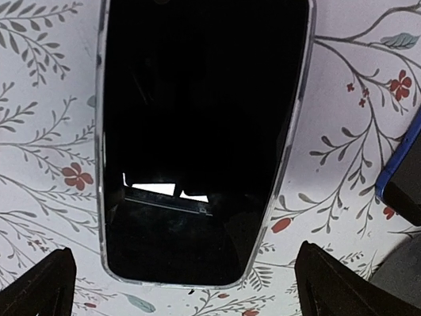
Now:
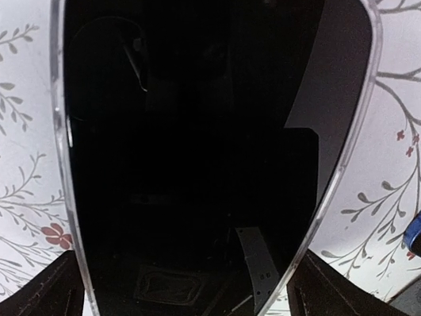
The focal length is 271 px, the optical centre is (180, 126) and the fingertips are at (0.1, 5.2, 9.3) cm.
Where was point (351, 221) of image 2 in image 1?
[320, 163]
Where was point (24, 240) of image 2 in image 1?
[43, 184]
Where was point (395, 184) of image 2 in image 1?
[354, 132]
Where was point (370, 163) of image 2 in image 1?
[328, 110]
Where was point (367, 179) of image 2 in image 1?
[328, 124]
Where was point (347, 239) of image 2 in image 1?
[320, 183]
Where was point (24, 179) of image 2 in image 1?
[55, 121]
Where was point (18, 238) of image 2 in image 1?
[38, 183]
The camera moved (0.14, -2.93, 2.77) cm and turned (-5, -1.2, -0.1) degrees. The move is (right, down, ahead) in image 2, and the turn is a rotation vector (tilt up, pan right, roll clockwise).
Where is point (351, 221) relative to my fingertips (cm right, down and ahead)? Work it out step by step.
Same point in image 1: (320, 163)
Lens distortion: too large to triangulate
Depth: about 8.7 cm
Right of the camera: about 6.7 cm
Down from the camera: about 3.7 cm
Offset = (right, down, depth) - fingertips = (6.7, 3.7, 8.7) - (0.1, 5.2, 9.3) = (6.6, -1.5, -0.6) cm
Between the fingers? no
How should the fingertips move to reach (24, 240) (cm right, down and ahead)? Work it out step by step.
Same point in image 1: (43, 184)
Lens distortion: too large to triangulate
Depth: about 9.2 cm
Right of the camera: about -6.5 cm
Down from the camera: about 4.7 cm
Offset = (right, down, depth) - fingertips = (-6.5, 4.7, 9.2) - (0.1, 5.2, 9.3) = (-6.6, -0.5, -0.1) cm
Between the fingers? no
